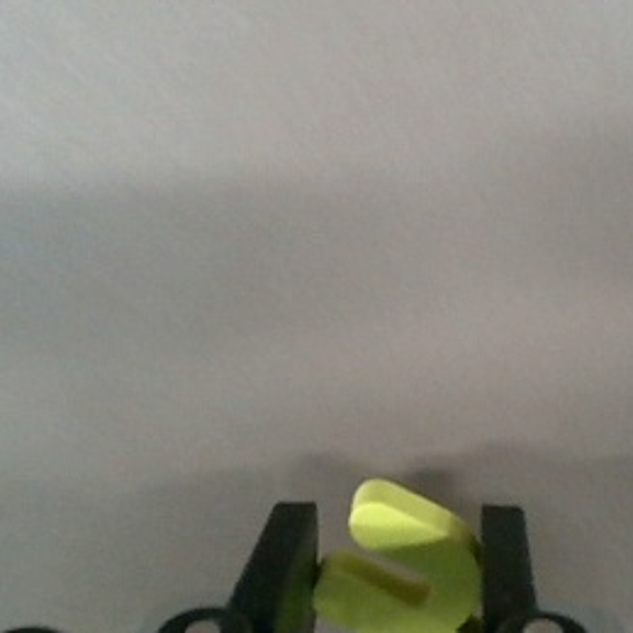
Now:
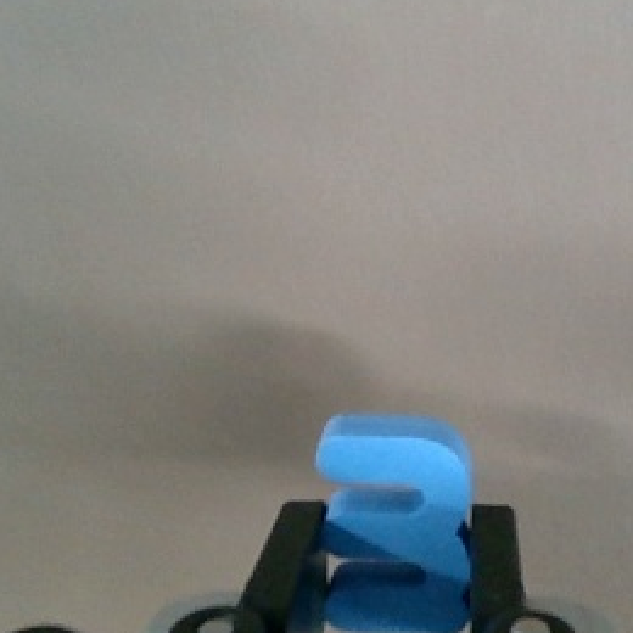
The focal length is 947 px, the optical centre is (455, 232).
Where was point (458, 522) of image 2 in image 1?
moved
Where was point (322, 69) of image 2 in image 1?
out of view
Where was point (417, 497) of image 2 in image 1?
moved
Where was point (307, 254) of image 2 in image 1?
out of view
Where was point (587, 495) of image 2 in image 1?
out of view
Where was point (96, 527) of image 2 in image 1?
out of view
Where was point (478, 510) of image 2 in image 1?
on the gripper
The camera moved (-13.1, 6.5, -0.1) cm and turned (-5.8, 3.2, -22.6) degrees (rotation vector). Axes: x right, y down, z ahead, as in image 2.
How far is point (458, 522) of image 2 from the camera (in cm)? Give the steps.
In image 1: it moved, so can't triangulate
Depth by eye ≈ 14.7 cm
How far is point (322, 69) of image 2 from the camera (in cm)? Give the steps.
In image 1: out of view, so can't triangulate
Depth by eye ≈ 19.1 cm
